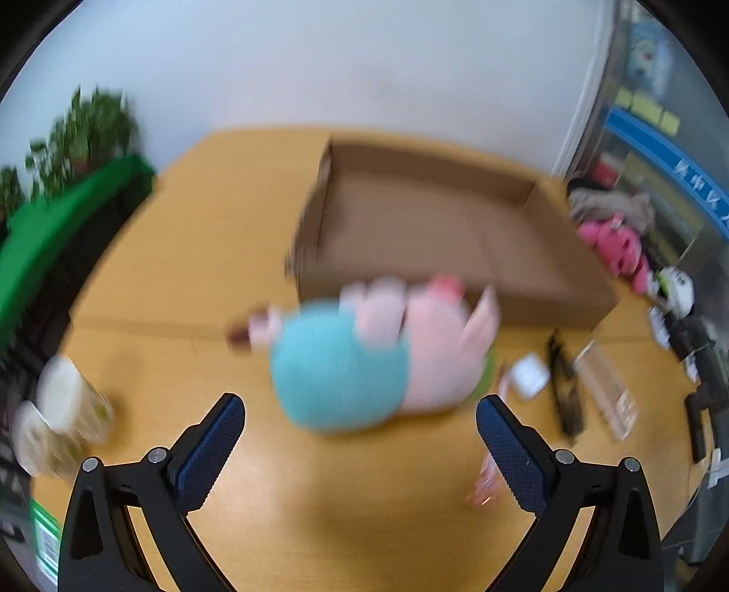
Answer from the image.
- At which pixel can you see any plush, and how far away, in centimetres?
= <365, 360>, 18.0 centimeters
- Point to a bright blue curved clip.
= can't see any bright blue curved clip
- Which lies at a shorter distance from the camera: the spot at <522, 350> or the spot at <238, 352>?
= spot at <238, 352>
- Need to know if the spot at <368, 518> is further from the camera than the spot at <374, 123>. (yes/no)
= no
